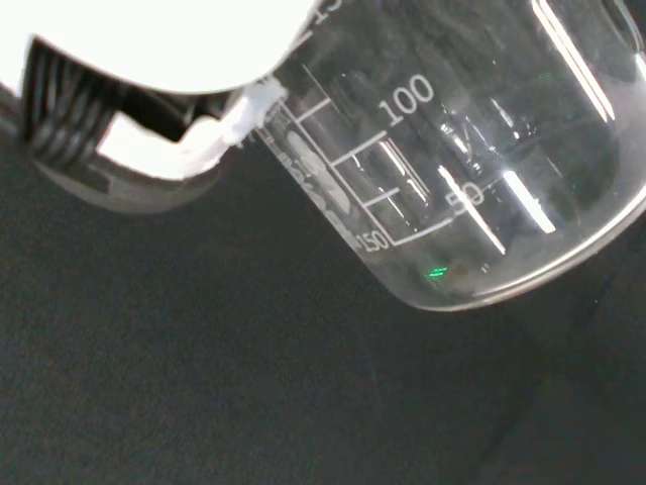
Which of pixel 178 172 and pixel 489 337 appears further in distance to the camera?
pixel 489 337

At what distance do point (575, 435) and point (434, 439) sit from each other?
8.8 centimetres

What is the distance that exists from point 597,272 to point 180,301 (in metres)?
0.216

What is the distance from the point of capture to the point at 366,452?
290 mm

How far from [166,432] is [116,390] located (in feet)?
0.090

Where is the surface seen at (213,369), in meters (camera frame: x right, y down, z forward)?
(-0.047, 0.053, 0.260)

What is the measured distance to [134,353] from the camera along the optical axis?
0.248 metres

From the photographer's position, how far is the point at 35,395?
0.237 m

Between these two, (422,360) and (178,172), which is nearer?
(178,172)

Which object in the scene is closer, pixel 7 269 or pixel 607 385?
pixel 7 269

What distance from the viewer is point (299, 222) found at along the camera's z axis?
26.7 cm

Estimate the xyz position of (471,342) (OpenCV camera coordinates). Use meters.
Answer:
(0.072, 0.049, 0.305)

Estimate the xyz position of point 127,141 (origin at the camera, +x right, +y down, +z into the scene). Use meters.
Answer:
(-0.046, -0.024, 0.145)

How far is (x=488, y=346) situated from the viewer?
309 mm

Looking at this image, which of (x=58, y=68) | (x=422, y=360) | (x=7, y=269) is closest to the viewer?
(x=58, y=68)

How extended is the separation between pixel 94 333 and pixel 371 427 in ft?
0.432

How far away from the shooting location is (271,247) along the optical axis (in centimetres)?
26.4

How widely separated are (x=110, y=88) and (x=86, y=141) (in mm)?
13

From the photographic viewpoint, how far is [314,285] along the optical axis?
27.3cm

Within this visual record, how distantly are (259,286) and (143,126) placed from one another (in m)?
0.128

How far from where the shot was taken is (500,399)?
315mm

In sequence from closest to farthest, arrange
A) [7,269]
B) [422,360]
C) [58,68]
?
[58,68] < [7,269] < [422,360]

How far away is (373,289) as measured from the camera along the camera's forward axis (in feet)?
0.930
